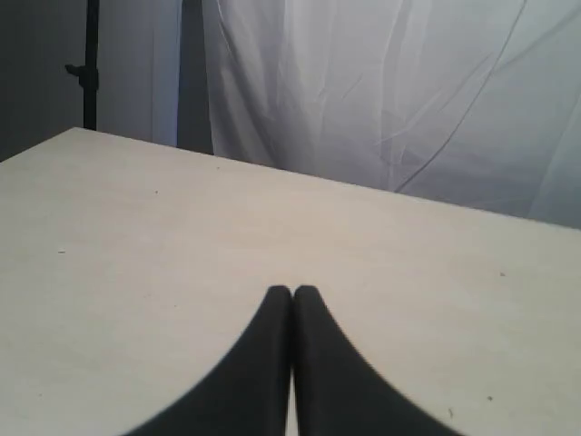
How far back from the lens is the spot at (99,154)?
59.4 cm.
How far off is the spot at (175,173) from the spot at (99,154)?
10.6 cm.
depth of the spot at (375,196)
62.7 cm.
Which has more distance from the camera: the spot at (175,173) or the spot at (288,332)?
The spot at (175,173).
How far does the spot at (282,390) lie from the point of view of this shot?
7.4 cm.
Would the spot at (201,254) be farther from the viewpoint than the spot at (430,379)? Yes or no?
Yes.
